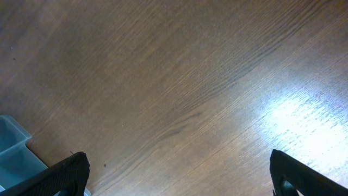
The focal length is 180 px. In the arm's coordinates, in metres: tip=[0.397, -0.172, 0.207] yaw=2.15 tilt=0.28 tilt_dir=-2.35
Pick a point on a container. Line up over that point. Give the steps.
Container: at (13, 147)
Going straight down, the gripper lands at: (180, 98)
Offset right in the image ≈ -0.314 m
Offset up in the image ≈ -0.099 m
Image right, in the arm's axes = (cos(yaw), sin(yaw)) = (cos(2.15), sin(2.15)) = (-0.547, 0.837)
Image up, in the arm's axes = (-sin(yaw), cos(yaw)) = (-0.837, -0.547)
Move = offset right × image right + offset up × image up = -0.314 × (-0.547, 0.837) + (-0.099) × (-0.837, -0.547) = (0.255, -0.209) m
New position = tip + move = (0.397, -0.172) + (0.255, -0.209) = (0.652, -0.381) m
Length of the move = √(0.255² + (-0.209)²) = 0.330 m
Already lined up (within 0.02 m)? 0.330 ≥ 0.02, so no
